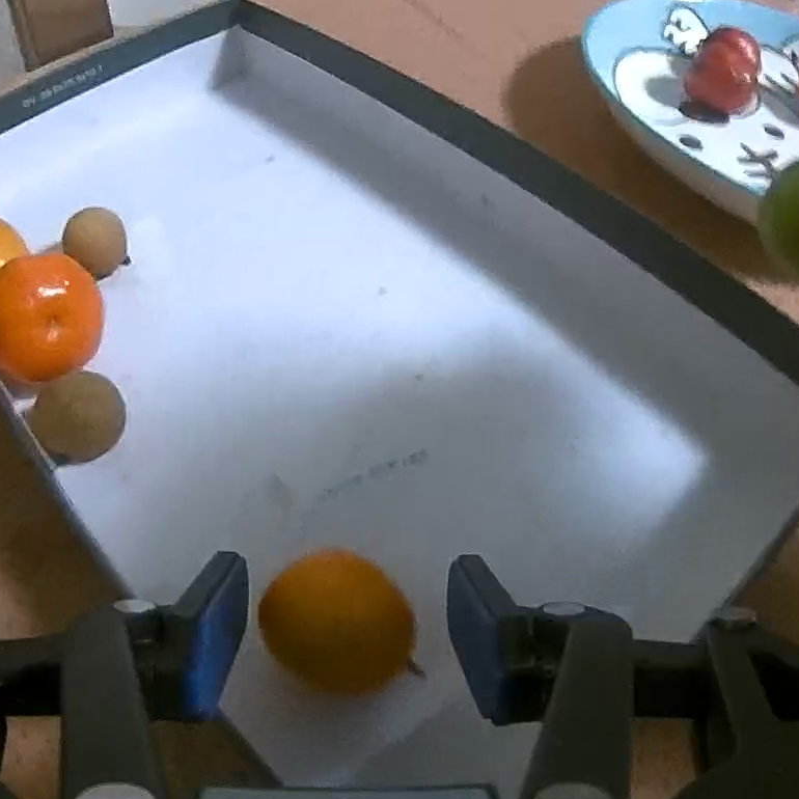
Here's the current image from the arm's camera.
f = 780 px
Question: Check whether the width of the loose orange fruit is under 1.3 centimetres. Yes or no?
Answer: No.

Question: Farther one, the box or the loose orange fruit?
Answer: The box is the farther one.

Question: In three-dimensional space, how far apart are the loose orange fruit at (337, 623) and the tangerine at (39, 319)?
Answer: That's roughly 12.5 centimetres.

